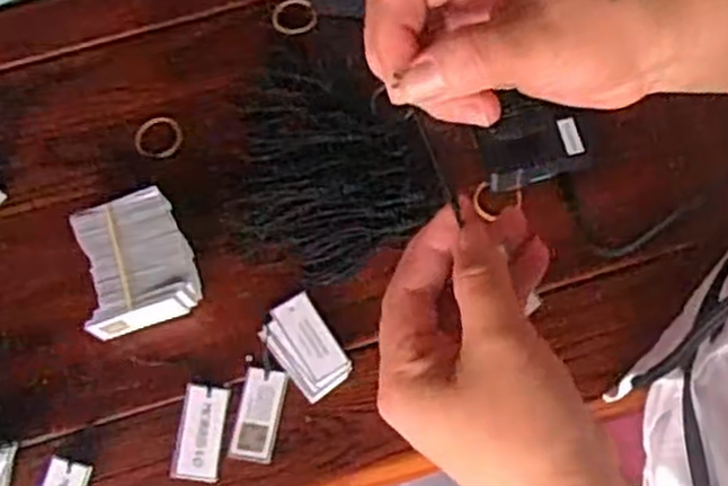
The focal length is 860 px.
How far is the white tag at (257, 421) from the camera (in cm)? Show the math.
Edges: (269, 369), (248, 462)
True span ≈ 6.0 cm
Span in pixels = √((269 − 248)² + (462 − 369)²) = 95 px
Distance from the camera = focal length × true span ÷ span in pixels = 860 × 6.0 ÷ 95 = 54.3 cm
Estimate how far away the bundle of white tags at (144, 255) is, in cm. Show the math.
Edges: (109, 202), (151, 327)
True span ≈ 8.7 cm
Span in pixels = √((151 − 109)² + (327 − 202)²) = 132 px
Distance from the camera = focal length × true span ÷ span in pixels = 860 × 8.7 ÷ 132 = 56.7 cm
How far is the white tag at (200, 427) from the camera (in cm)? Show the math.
Edges: (207, 385), (194, 482)
True span ≈ 6.1 cm
Span in pixels = √((207 − 194)² + (482 − 385)²) = 98 px
Distance from the camera = focal length × true span ÷ span in pixels = 860 × 6.1 ÷ 98 = 53.5 cm
